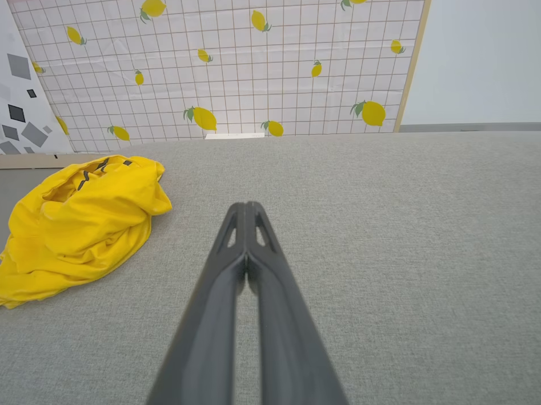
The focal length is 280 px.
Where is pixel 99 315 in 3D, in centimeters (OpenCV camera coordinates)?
(-14.9, 10.0, 22.8)

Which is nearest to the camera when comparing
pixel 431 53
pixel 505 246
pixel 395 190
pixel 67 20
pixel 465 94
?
pixel 505 246

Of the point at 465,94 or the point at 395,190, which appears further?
the point at 465,94

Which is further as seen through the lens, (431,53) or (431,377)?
(431,53)

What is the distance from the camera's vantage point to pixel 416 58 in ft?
2.844

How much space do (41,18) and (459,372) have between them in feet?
3.899

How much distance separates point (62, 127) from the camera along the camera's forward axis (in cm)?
94.2

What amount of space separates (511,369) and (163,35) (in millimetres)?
981

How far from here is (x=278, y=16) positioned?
0.776m

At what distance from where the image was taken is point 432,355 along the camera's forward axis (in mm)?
216

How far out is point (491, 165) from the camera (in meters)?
0.401

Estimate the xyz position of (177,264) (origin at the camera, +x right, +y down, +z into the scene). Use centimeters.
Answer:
(-9.1, 6.1, 26.7)

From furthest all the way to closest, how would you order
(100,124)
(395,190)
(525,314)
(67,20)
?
(100,124) > (67,20) > (395,190) > (525,314)

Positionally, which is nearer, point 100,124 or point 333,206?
point 333,206

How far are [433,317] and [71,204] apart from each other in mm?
319

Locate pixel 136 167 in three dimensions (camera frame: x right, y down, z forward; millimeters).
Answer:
(-132, -35, 259)

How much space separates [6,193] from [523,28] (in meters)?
1.980

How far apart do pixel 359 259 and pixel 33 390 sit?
290mm

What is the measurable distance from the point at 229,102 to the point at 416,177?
27.94 inches

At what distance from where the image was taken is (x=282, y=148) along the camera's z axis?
449 mm

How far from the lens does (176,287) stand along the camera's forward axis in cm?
24.8

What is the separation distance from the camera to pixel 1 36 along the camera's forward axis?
73.2 cm

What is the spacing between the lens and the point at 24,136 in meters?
0.953
